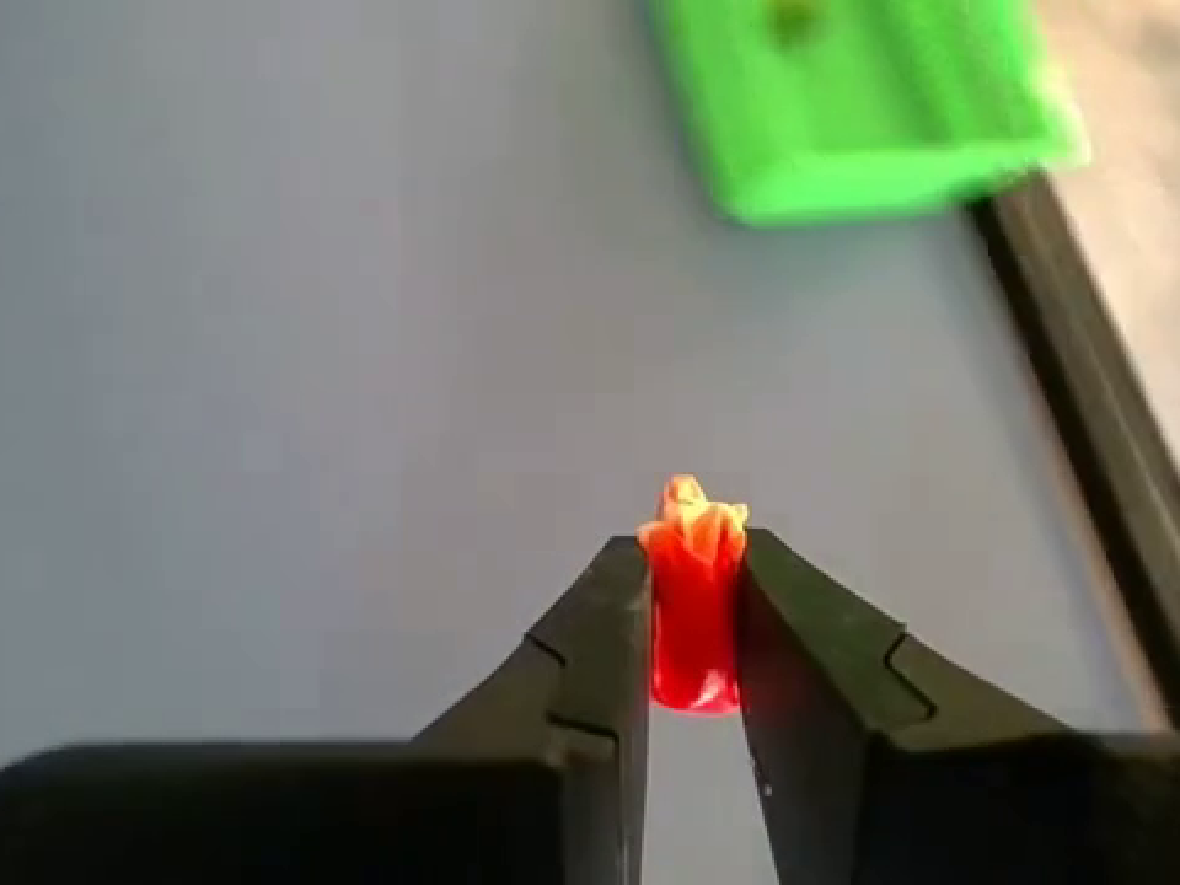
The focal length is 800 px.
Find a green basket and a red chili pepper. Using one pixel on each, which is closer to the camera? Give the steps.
Green basket: at (876, 106), depth ≈ 31.6 cm
Red chili pepper: at (696, 539), depth ≈ 10.0 cm
Comparison: 10.0 < 31.6
Answer: red chili pepper
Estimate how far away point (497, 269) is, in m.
0.249
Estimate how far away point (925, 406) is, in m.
0.290
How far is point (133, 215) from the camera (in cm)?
21.8
